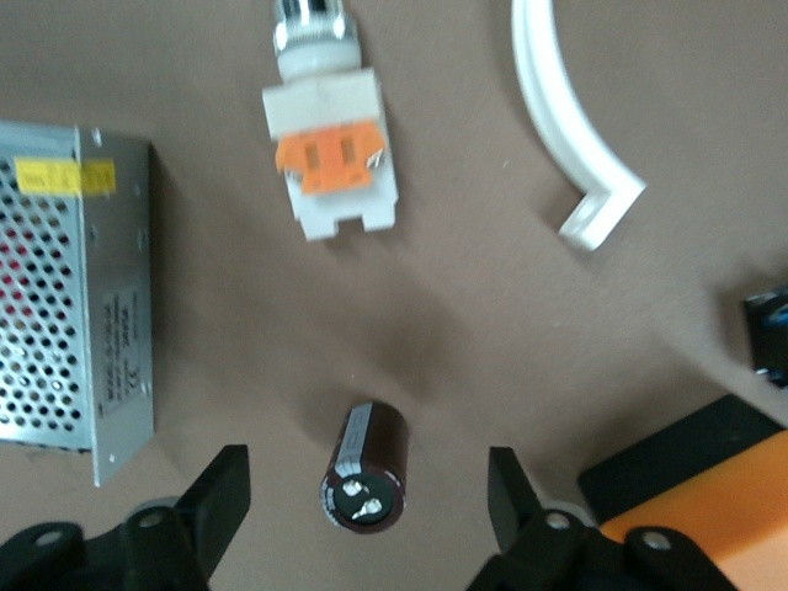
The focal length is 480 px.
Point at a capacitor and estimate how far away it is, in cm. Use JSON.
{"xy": [365, 466], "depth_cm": 15.9}
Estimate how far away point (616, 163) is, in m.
0.15
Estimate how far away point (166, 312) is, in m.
0.20
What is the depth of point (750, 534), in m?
0.15
